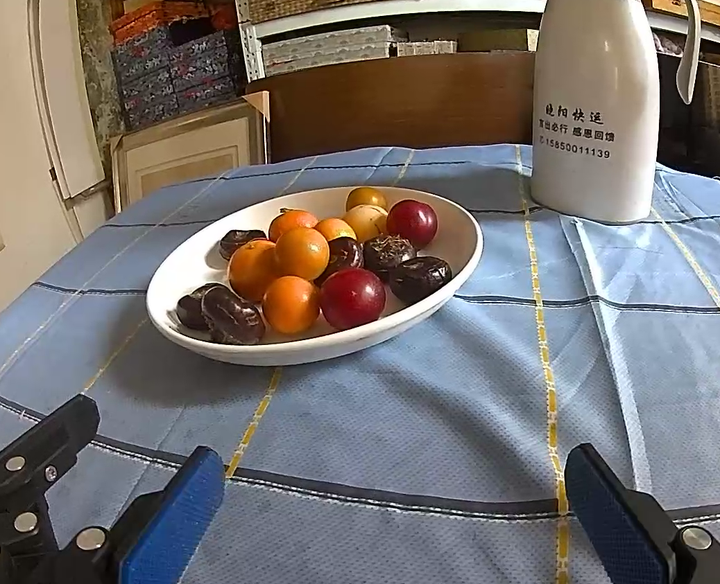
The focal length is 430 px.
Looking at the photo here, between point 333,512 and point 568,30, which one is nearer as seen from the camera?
point 333,512

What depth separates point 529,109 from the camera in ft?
3.400

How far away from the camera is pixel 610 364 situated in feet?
0.700

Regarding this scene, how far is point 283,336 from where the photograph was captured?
0.266 metres

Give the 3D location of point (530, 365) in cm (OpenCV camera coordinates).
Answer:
(9.5, 4.0, 22.4)

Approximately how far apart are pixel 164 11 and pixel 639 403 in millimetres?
1739

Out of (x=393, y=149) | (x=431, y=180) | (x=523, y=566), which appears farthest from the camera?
(x=393, y=149)

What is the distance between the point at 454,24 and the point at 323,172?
84.7 centimetres

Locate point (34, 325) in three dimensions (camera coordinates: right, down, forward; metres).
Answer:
(-0.355, 0.027, 0.364)

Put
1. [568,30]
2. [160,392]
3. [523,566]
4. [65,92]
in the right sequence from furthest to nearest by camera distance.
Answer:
[65,92] > [568,30] > [160,392] > [523,566]

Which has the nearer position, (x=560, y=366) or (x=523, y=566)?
(x=523, y=566)

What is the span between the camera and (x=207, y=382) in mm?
254

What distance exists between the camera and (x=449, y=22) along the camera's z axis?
1.071 m

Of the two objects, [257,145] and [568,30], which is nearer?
[568,30]

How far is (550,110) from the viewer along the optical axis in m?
0.358

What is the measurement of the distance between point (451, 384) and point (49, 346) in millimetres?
362

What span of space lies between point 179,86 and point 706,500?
5.394 ft

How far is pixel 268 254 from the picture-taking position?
11.39 inches

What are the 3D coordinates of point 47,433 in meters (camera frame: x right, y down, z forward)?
(-0.103, 0.043, 0.106)

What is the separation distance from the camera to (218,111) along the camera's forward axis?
1198 millimetres

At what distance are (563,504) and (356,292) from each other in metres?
0.155

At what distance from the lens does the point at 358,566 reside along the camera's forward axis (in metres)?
0.145

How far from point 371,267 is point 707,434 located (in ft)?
0.779
